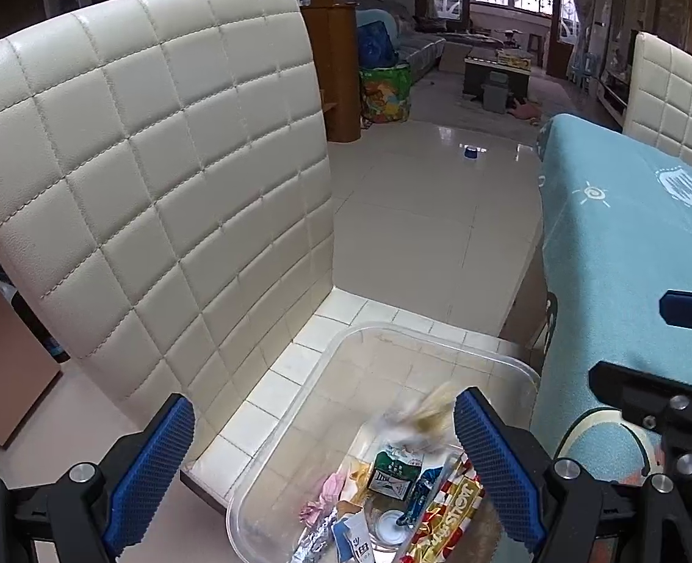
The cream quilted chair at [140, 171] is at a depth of 263 mm.
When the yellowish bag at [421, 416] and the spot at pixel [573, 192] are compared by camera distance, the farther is the yellowish bag at [421, 416].
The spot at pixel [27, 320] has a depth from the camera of 996 mm.
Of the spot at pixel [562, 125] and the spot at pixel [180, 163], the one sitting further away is the spot at pixel [562, 125].
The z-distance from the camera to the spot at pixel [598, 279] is 228 mm.
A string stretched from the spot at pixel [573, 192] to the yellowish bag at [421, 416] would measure 309 mm.
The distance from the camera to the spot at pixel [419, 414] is 433 mm.
